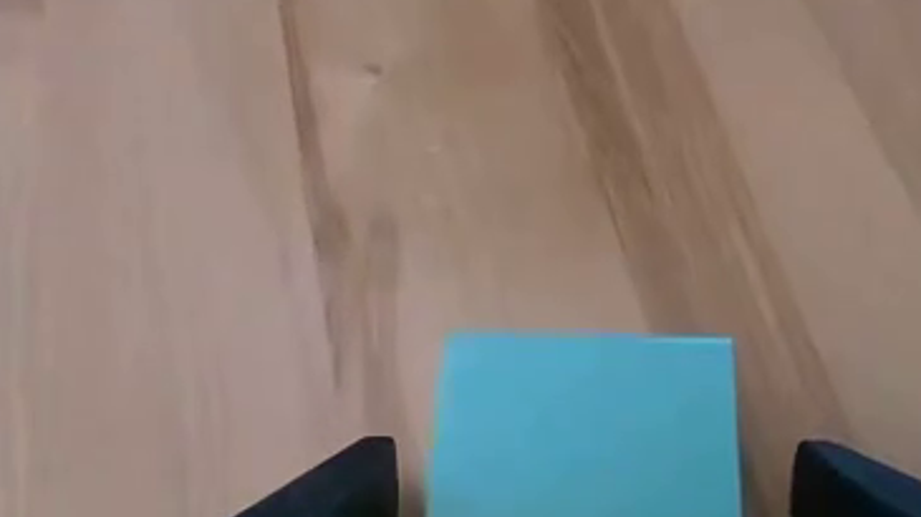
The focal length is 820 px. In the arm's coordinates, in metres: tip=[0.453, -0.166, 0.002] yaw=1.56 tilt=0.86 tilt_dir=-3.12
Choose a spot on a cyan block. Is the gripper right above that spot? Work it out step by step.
Cyan block: pixel (586, 462)
Where the gripper would land: (597, 489)
Error right in the picture ≈ -0.002 m
Error up in the picture ≈ -0.002 m
Picture right, in the arm's axes = (cos(yaw), sin(yaw)) = (cos(1.56), sin(1.56)) = (0.011, 1.000)
Picture up, in the arm's axes = (-sin(yaw), cos(yaw)) = (-1.000, 0.011)
Move = error right · picture right + error up · picture up = -0.002 · (0.011, 1.000) + (-0.002) · (-1.000, 0.011) = (0.002, -0.002) m
Goal = tip + move = (0.453, -0.166) + (0.002, -0.002) = (0.455, -0.168) m
Distance to move = √(0.002² + (-0.002)²) = 0.003 m
Lined up (within 0.02 m)? 0.003 < 0.02, so yes
